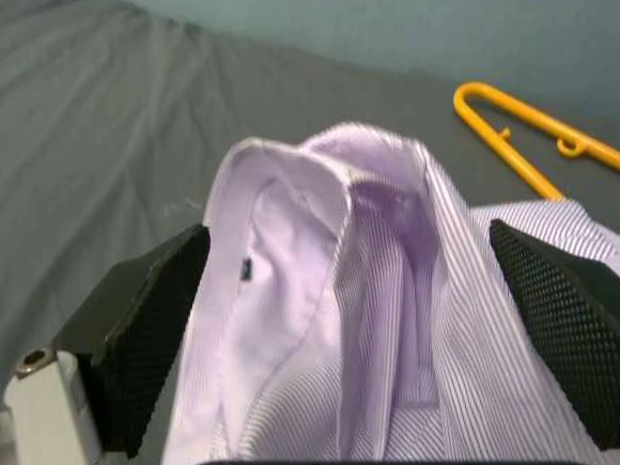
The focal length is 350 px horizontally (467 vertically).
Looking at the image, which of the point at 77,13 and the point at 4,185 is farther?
the point at 77,13

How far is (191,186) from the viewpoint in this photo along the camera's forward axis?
1.130 feet

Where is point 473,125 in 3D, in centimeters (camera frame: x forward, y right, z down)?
(35.9, 17.1, -8.4)

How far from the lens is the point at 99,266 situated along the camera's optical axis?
0.299 metres

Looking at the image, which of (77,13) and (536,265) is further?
(77,13)

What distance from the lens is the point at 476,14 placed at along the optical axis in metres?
0.406

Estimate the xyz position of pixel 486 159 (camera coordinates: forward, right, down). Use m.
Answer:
(0.339, 0.176, -0.054)

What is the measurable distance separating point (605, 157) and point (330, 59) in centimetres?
33.7

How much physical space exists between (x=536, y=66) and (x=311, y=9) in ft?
0.979

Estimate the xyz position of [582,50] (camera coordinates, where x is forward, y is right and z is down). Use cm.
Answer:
(37.5, 30.3, -15.2)

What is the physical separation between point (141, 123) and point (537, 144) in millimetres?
430

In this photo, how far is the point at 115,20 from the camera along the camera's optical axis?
23.39 inches

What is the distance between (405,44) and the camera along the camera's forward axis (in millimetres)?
463

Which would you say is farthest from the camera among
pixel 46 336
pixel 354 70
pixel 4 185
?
pixel 354 70

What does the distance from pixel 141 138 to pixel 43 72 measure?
0.725 feet

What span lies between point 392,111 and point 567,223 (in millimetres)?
227

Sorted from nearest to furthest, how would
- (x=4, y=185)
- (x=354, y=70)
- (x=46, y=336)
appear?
(x=46, y=336) → (x=4, y=185) → (x=354, y=70)

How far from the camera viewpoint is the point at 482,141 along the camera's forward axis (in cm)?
35.4

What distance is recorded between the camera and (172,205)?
13.02 inches

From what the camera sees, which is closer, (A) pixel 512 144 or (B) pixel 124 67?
(A) pixel 512 144

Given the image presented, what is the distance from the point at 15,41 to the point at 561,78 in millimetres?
760

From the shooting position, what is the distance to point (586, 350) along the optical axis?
0.252ft

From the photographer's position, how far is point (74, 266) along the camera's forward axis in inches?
11.78
